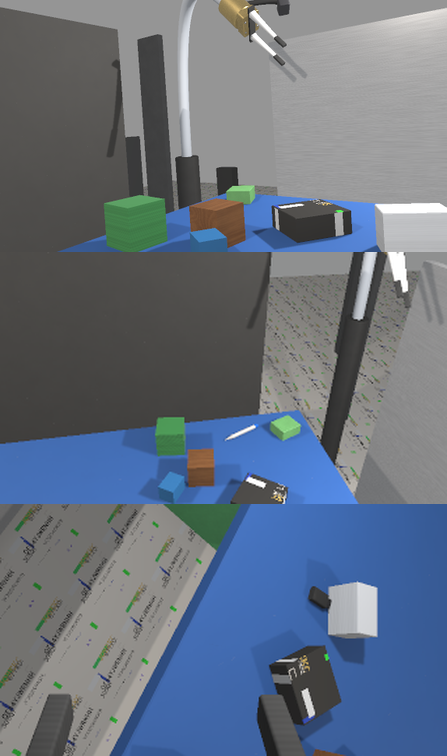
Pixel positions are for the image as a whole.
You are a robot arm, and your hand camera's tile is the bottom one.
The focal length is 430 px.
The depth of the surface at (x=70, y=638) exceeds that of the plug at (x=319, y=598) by 673 mm.
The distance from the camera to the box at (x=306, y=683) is 567 mm.
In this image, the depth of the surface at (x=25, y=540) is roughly 1225 mm.
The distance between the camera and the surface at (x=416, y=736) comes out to 755 mm.
